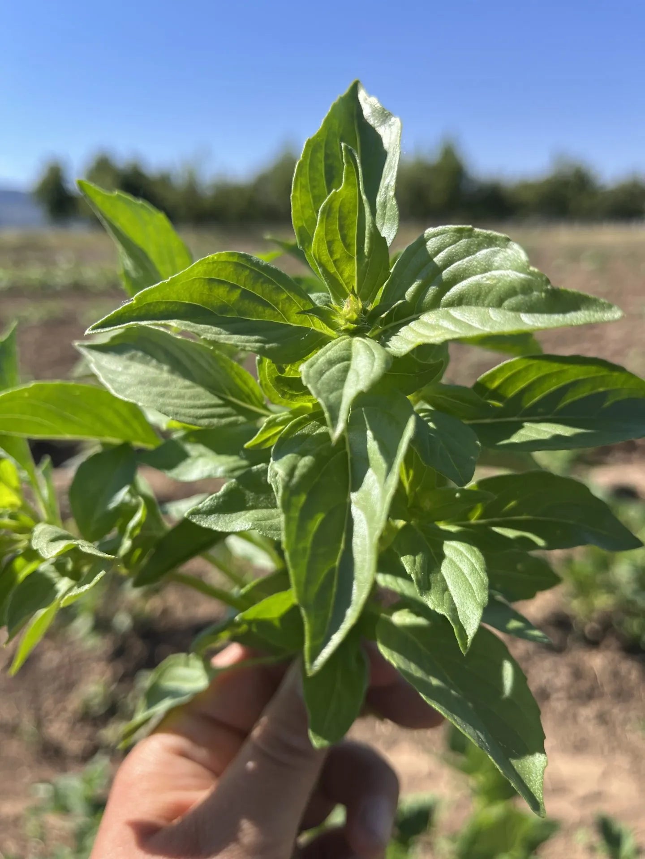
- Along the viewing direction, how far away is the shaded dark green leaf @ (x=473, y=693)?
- 17.4 centimeters
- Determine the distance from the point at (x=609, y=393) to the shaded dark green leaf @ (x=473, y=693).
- 6.9 centimeters
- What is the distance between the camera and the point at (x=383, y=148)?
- 17.0 centimeters
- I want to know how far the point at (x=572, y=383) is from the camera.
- 17.1 centimeters
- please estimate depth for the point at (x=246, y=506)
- 16.1 centimeters
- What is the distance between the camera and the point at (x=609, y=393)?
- 16.8 centimeters
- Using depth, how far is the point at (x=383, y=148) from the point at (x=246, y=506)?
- 7.9 centimeters
